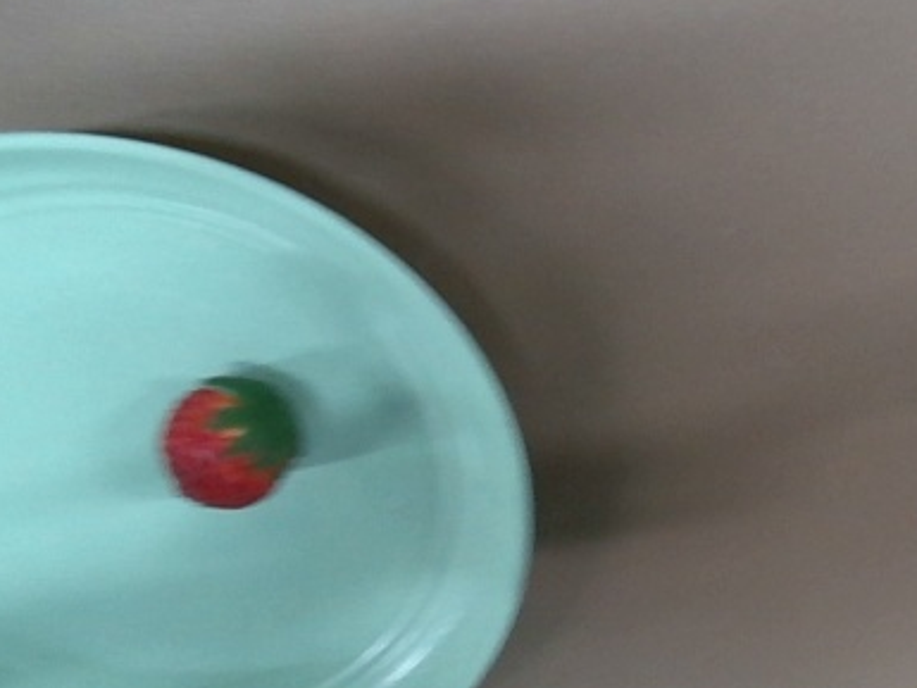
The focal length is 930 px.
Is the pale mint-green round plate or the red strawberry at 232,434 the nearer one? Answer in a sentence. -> It looks like the red strawberry is nearer.
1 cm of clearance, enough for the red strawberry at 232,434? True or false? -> false
